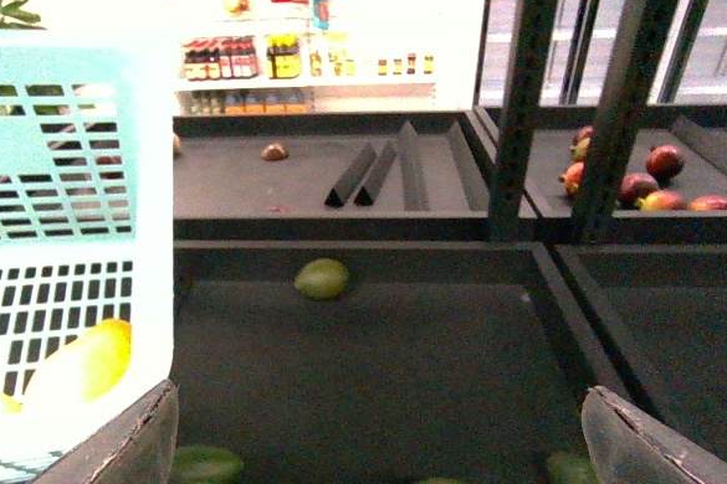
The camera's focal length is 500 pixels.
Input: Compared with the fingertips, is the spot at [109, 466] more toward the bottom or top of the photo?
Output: Bottom.
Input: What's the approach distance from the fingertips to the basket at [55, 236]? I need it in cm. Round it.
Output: 33cm.
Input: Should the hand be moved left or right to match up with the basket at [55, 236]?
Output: Left.
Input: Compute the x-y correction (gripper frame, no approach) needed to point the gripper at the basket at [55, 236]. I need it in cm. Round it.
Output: Left: 26cm, then down: 11cm.
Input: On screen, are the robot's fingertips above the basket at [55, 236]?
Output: No.
